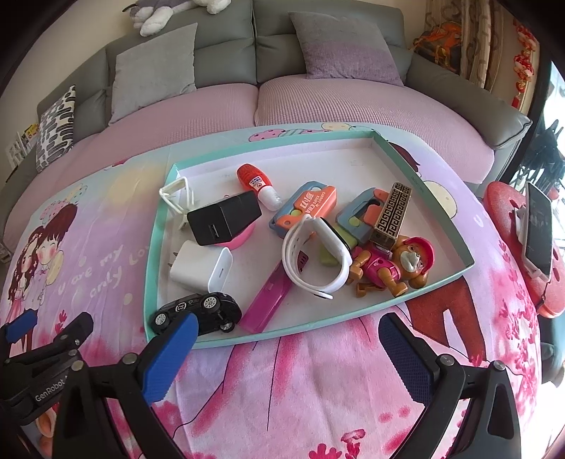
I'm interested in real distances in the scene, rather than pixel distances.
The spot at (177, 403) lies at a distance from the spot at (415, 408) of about 19.2 cm.
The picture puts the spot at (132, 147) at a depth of 39.2 cm.
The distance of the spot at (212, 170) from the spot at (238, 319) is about 20.7 cm.
